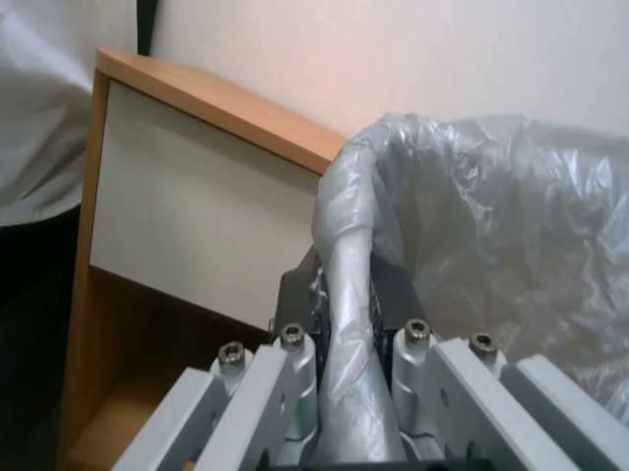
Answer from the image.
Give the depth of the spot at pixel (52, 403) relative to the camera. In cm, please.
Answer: 50.3 cm
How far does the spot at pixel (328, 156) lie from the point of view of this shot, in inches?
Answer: 12.6 in
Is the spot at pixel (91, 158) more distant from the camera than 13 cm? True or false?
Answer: true
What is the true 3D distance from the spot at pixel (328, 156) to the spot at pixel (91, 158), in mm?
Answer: 230 mm
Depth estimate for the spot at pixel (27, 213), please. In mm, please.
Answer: 317 mm
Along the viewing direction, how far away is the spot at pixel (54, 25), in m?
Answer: 0.310 m
